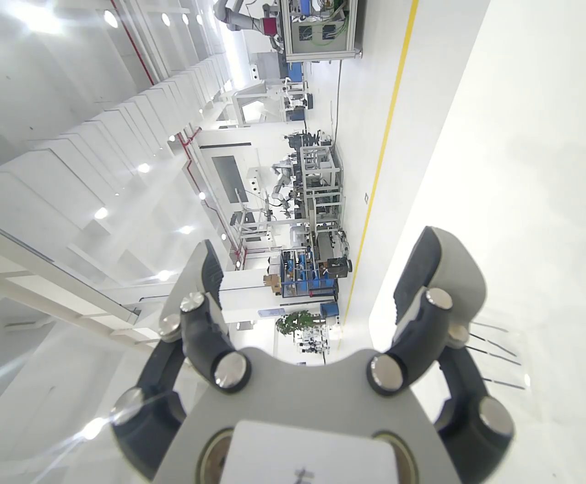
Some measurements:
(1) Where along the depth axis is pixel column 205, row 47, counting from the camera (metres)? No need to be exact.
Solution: 5.4 meters
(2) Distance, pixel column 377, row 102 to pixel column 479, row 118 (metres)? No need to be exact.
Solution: 2.3 meters
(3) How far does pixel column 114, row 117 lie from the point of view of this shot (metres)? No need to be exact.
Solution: 3.1 meters
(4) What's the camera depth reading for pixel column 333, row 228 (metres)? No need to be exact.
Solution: 4.6 meters
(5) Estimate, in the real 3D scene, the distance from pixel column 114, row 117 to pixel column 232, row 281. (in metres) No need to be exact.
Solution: 4.2 meters
